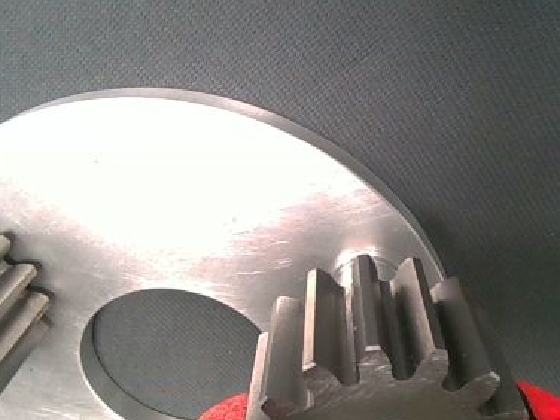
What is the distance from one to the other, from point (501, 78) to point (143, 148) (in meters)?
0.07

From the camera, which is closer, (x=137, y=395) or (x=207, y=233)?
(x=207, y=233)

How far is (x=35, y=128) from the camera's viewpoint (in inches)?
4.79

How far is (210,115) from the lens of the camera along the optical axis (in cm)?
11.6

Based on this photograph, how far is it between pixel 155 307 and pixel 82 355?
0.075ft

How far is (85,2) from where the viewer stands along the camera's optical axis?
0.12 metres

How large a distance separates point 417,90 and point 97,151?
6.6 cm

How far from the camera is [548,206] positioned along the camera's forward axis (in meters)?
0.12

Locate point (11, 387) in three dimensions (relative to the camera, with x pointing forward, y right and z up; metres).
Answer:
(0.155, -0.072, -0.048)

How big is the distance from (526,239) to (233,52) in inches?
2.94

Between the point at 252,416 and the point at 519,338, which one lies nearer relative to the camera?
the point at 252,416

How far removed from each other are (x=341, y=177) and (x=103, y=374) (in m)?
0.09

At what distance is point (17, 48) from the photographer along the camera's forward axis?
0.404 feet

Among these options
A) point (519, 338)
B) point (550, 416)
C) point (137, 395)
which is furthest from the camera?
point (137, 395)

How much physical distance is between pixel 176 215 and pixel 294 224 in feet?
0.08

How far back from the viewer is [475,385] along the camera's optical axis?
7.3cm

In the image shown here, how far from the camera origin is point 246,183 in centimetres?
12.0

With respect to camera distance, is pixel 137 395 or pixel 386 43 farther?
pixel 137 395

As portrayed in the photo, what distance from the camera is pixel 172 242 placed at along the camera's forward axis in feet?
0.42

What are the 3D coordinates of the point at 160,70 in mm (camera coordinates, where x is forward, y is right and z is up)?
(121, -24, 27)

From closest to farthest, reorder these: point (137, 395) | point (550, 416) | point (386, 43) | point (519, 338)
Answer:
1. point (550, 416)
2. point (386, 43)
3. point (519, 338)
4. point (137, 395)

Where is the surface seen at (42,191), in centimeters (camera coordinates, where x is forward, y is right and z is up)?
(12.7, -5.0, 0.4)

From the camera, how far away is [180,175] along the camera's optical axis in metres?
0.12
